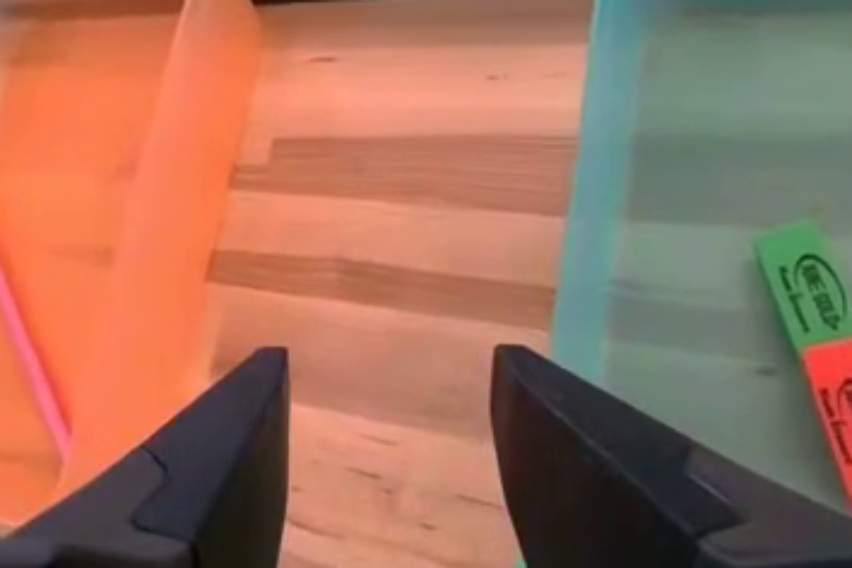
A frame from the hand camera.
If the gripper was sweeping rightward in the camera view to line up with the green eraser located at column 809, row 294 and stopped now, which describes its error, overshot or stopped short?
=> stopped short
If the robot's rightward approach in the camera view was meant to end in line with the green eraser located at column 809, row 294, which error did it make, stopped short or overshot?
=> stopped short
